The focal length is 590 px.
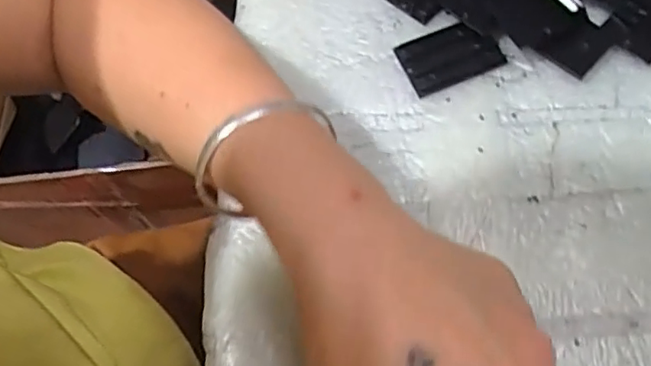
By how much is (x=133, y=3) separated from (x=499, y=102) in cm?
18.7

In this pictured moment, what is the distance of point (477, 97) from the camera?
0.31 m

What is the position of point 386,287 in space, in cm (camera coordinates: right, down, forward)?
(1.9, 3.2, 18.1)

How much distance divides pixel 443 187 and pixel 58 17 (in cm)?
19.2

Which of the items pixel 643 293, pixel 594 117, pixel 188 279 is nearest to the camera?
pixel 643 293

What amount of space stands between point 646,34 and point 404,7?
139mm

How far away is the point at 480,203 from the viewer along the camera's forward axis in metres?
0.29

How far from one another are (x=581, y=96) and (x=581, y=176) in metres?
0.05

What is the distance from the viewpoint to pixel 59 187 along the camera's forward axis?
715 mm

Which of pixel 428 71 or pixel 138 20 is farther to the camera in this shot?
pixel 428 71

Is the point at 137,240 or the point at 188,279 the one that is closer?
the point at 188,279

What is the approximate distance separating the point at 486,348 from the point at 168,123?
0.14 m

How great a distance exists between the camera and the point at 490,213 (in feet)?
0.95

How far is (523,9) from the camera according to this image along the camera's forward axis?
31.3 cm

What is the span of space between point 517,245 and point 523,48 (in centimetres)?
11.0

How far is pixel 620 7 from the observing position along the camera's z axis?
316mm

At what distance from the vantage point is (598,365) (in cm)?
26.1

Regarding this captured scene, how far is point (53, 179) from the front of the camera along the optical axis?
27.60 inches

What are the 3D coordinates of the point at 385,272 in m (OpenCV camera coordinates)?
(0.019, 0.027, 0.182)

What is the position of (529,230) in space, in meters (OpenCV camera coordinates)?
(0.102, 0.024, 0.288)

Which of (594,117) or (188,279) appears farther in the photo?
(188,279)

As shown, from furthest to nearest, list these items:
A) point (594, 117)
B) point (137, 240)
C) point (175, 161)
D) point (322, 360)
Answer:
point (137, 240), point (594, 117), point (175, 161), point (322, 360)

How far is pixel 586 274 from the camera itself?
27.6cm
